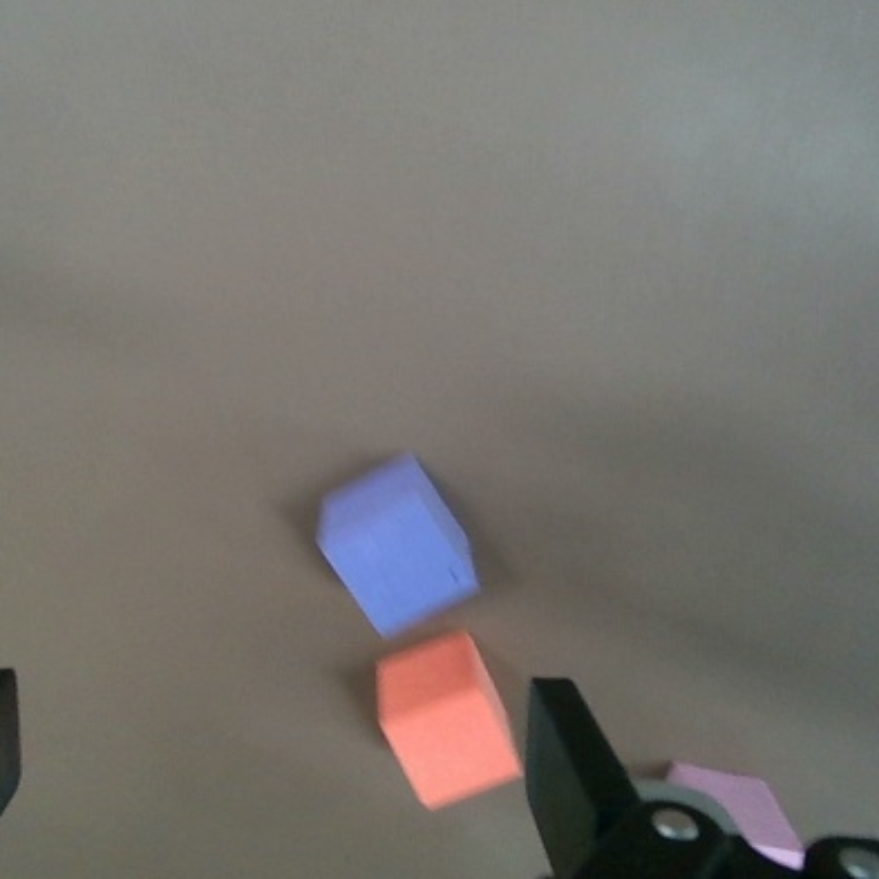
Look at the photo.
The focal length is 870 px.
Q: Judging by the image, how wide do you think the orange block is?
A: Approx. 0.063 meters
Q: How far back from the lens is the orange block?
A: Approx. 0.461 meters
